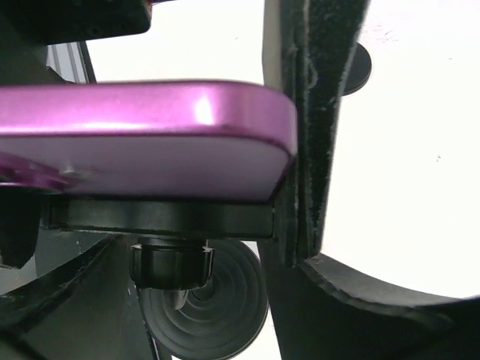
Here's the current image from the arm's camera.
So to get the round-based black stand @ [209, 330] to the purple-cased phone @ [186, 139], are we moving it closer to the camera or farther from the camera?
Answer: closer
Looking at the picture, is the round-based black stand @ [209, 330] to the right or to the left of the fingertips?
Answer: right
